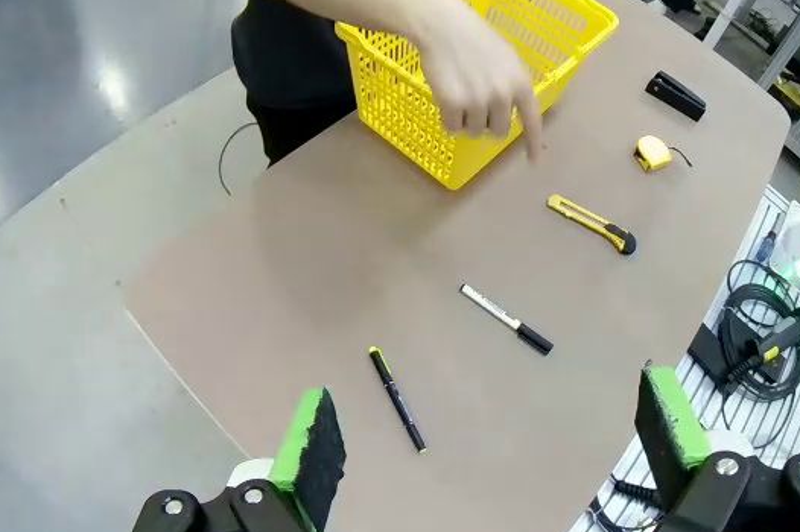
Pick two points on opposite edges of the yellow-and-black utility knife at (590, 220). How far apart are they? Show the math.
Real size ≈ 14.6 cm
Opposite edges: (552, 195), (635, 249)
Size in the image = sqrt((635 - 552)^2 + (249 - 195)^2) = 99 px
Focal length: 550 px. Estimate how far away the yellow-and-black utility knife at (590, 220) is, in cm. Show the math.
Depth = focal length * real size / size in the image = 550 * 14.6 / 99 = 81.1 cm
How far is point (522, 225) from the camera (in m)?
0.76
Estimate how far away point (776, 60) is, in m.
1.95
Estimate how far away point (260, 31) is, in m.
0.77
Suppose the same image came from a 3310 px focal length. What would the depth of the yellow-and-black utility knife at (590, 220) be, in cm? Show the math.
Depth = focal length * real size / size in the image = 3310 * 14.6 / 99 = 488.1 cm
